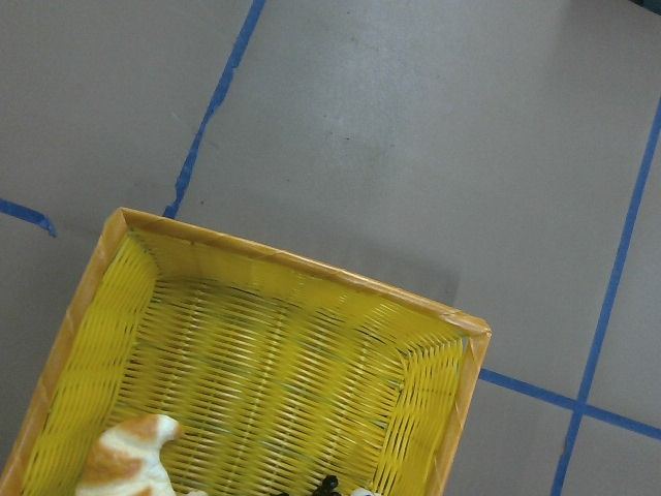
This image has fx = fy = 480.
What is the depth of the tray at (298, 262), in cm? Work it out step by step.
Physical size ≈ 28.1 cm
Opposite edges: (53, 346), (451, 465)
Size in the image = sqrt((451 - 53)^2 + (465 - 346)^2) = 415 px
Depth = focal length * physical size / size in the image = 480 * 28.1 / 415 = 32.5 cm
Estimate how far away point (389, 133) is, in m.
0.431
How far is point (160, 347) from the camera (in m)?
0.371
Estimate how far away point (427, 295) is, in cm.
42.3
